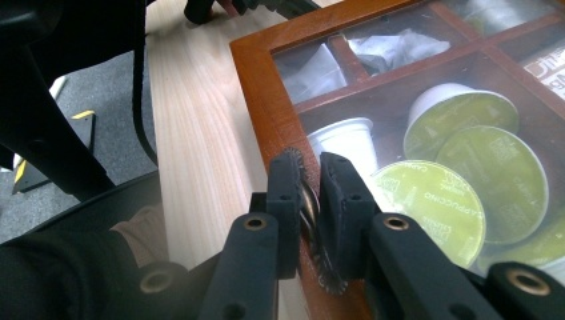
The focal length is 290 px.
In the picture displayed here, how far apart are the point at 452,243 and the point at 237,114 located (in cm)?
17.8

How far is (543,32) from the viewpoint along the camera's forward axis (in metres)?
0.153

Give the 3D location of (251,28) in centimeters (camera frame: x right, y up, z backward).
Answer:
(-3.2, 13.6, -30.1)

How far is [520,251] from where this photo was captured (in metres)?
0.109

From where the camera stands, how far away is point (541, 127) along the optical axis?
0.126 metres

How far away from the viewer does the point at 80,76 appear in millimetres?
1607

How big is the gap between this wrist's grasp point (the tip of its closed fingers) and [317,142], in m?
0.034

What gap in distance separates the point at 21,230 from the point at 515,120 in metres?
1.485

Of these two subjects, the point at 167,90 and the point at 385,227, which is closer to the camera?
the point at 385,227

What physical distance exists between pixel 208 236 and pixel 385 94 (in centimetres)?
13.7

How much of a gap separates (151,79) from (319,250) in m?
0.268

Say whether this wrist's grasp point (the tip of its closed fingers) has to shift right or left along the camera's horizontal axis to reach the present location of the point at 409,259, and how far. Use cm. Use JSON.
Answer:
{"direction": "right", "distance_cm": 1.7}

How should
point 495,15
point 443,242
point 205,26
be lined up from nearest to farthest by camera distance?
point 443,242 < point 495,15 < point 205,26

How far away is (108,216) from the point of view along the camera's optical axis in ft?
1.202

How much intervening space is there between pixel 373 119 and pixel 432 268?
10.9 centimetres

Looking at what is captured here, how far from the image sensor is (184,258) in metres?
0.183

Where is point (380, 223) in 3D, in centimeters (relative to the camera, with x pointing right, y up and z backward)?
(2.4, -1.6, -7.1)

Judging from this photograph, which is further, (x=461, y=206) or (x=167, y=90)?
(x=167, y=90)

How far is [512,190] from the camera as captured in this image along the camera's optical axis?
0.115 meters

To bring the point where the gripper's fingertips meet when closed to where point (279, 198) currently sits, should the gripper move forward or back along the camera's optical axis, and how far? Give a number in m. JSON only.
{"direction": "back", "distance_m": 0.033}

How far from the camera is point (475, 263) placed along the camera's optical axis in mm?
106

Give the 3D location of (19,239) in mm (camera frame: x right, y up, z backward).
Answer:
(-250, -76, -274)

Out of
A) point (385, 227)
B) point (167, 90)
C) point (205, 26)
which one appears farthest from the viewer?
point (205, 26)

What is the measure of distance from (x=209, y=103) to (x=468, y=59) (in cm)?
19.0

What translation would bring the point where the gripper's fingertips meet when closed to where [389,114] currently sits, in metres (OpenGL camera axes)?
(0.048, 0.030, -0.039)

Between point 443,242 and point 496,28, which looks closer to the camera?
point 443,242

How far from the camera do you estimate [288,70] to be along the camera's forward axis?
172mm
